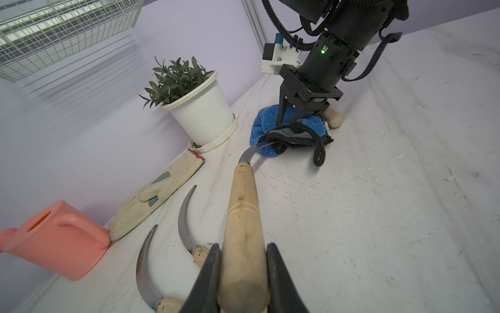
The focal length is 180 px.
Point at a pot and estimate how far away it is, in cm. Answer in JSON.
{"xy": [200, 111], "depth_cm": 41.9}
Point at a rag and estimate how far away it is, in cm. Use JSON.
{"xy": [304, 133], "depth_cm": 26.9}
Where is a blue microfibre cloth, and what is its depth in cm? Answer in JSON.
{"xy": [264, 123], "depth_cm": 33.2}
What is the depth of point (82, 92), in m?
0.423
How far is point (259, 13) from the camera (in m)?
0.692
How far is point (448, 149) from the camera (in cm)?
19.1
